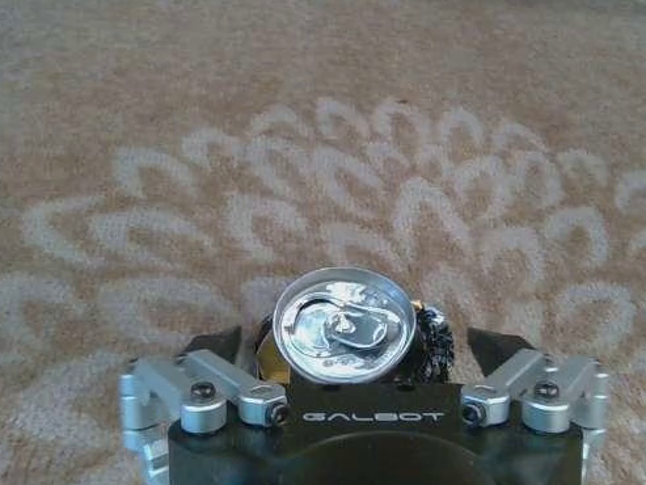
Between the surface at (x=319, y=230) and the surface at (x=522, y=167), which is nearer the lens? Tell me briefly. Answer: Pretty sure it's the surface at (x=319, y=230).
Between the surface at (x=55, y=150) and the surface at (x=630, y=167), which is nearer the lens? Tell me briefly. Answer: Pretty sure it's the surface at (x=55, y=150).
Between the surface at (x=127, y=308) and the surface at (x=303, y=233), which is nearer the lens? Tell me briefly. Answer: Pretty sure it's the surface at (x=127, y=308).
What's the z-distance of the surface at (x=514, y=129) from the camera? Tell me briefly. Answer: Looks like 0.368m.
